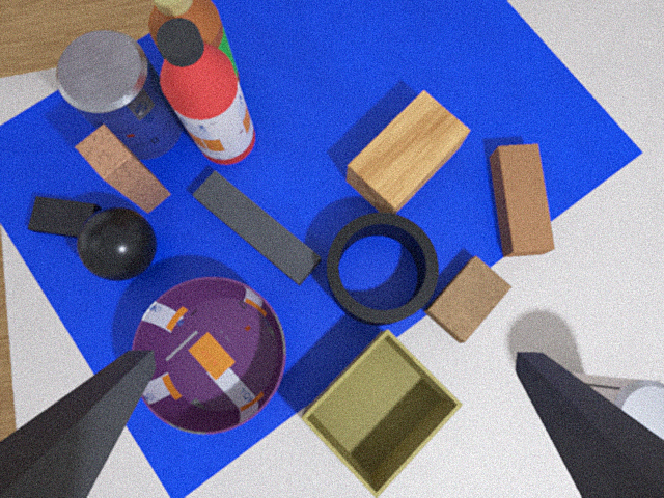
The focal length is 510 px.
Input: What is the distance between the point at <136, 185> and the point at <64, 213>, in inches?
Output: 3.8
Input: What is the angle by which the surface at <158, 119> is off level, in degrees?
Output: 90
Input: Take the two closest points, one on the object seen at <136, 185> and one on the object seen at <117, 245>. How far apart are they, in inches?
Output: 0.3
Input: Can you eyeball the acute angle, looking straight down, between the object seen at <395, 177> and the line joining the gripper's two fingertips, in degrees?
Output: 46
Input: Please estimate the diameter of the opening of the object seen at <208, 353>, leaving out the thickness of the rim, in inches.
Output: 4.8
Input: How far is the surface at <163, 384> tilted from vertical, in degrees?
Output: 20
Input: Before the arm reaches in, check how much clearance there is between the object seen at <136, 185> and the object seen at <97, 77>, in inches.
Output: 0.3
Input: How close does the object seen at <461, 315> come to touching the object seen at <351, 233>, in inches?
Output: 0.3
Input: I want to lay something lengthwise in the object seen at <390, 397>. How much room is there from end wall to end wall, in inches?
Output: 3.7
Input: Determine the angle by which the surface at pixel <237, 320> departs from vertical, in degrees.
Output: 90
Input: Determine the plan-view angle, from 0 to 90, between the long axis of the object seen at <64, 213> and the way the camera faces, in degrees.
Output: 83
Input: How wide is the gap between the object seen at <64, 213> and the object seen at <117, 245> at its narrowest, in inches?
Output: 0.4
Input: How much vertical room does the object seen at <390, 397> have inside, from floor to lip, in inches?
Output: 2.2
